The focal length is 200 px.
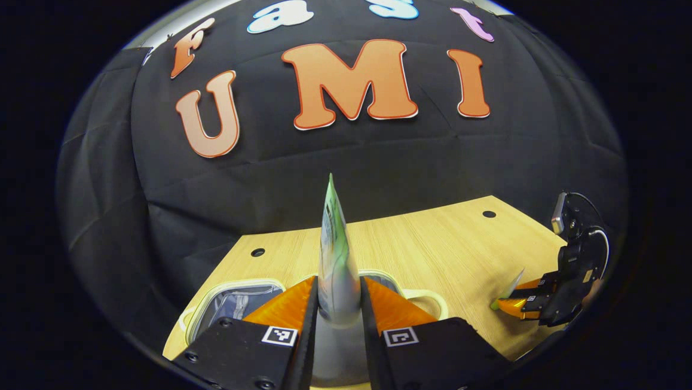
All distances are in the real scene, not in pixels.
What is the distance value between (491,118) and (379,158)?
18.97 inches

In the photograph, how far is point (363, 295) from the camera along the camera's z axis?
4.54 inches

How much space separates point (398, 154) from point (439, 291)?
1.528ft

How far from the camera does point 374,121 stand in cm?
52.8

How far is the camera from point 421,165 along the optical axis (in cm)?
60.3

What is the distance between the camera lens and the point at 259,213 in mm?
686

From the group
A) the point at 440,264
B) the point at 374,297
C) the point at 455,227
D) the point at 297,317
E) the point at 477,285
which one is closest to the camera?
the point at 297,317

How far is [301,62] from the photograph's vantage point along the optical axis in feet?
1.361

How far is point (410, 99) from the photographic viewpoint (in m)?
0.494

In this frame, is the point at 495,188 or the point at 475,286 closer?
the point at 475,286

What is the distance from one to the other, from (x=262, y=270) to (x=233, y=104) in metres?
0.607

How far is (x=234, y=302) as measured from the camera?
1.080ft

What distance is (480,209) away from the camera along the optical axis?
0.636m

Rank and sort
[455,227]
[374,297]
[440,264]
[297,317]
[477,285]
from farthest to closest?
[455,227]
[440,264]
[477,285]
[374,297]
[297,317]

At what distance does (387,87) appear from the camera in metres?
0.464

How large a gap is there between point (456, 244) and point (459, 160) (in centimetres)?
33.4

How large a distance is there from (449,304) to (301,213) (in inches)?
22.78

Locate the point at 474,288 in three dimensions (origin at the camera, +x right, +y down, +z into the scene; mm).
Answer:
(309, 251, 326)

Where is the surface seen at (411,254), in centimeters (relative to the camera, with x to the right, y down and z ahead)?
(19.2, 19.6, 51.1)

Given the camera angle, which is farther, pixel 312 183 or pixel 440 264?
pixel 312 183

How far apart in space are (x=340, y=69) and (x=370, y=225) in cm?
60.2

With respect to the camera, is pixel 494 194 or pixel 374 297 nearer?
pixel 374 297

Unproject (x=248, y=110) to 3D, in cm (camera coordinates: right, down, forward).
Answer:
(-29.9, -30.0, 48.5)
